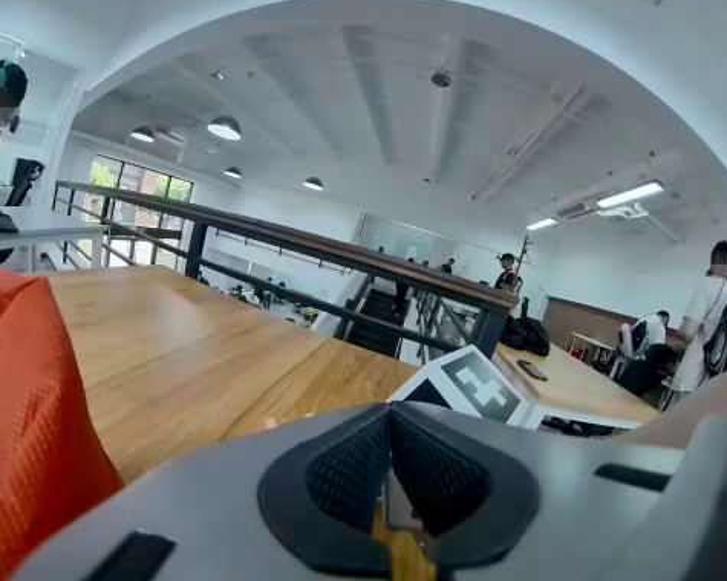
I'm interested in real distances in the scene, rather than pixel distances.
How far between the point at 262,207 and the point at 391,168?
11.465 ft

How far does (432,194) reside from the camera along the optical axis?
5.33 meters

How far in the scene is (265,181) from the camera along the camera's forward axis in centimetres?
575.5

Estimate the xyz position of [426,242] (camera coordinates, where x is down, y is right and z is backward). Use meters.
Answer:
(-1.207, 1.542, -5.509)

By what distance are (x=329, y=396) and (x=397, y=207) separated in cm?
563.6

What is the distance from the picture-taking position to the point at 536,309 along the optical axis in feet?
16.83

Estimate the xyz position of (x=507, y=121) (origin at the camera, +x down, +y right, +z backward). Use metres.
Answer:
(-2.580, 2.100, -2.614)

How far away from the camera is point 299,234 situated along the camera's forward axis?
31.11 inches

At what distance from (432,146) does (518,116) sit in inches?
70.53

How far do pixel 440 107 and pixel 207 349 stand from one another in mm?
4019

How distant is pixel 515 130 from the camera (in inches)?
107.06

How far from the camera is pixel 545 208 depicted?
425.6 cm

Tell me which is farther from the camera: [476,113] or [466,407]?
[476,113]

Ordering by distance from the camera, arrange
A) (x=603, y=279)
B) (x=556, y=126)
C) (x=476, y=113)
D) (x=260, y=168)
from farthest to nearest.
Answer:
(x=260, y=168) > (x=603, y=279) > (x=476, y=113) > (x=556, y=126)

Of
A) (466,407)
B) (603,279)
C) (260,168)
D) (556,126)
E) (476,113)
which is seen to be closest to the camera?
(466,407)

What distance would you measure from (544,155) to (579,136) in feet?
2.61

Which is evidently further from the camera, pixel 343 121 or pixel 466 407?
pixel 343 121

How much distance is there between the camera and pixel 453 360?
0.14m

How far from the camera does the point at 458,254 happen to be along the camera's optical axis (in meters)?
5.40

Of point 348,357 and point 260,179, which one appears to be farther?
point 260,179

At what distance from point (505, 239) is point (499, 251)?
1.230ft

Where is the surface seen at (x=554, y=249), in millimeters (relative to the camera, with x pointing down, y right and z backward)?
(-1110, 5075, -4926)

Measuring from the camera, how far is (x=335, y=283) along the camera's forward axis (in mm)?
5714
